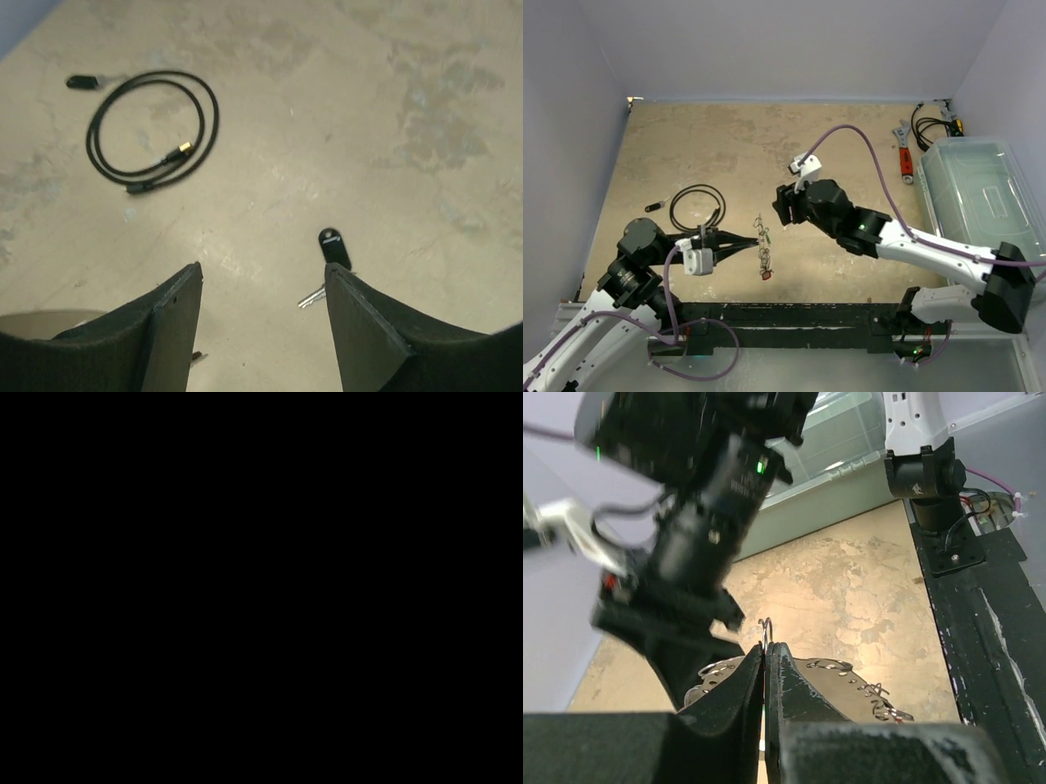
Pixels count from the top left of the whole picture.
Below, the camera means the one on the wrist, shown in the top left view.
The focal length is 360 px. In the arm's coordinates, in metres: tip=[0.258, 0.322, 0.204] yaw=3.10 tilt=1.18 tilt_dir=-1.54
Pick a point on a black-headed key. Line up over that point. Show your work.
Black-headed key: pixel (334, 247)
Spot straight below the gripper: (303, 303)
Error right in the picture ≈ 0.032 m
Error up in the picture ≈ 0.050 m
Picture right, in the arm's axes = (cos(yaw), sin(yaw)) = (cos(3.10), sin(3.10)) = (-0.999, 0.042)
Picture up, in the arm's axes = (-sin(yaw), cos(yaw)) = (-0.042, -0.999)
Move = error right × picture right + error up × picture up = 0.032 × (-0.999, 0.042) + 0.050 × (-0.042, -0.999) = (-0.034, -0.049) m
Goal = tip + move = (0.258, 0.322) + (-0.034, -0.049) = (0.224, 0.273) m
Length of the move = √((-0.034)² + (-0.049)²) = 0.060 m
Already lined up (within 0.02 m)? 0.060 ≥ 0.02, so no
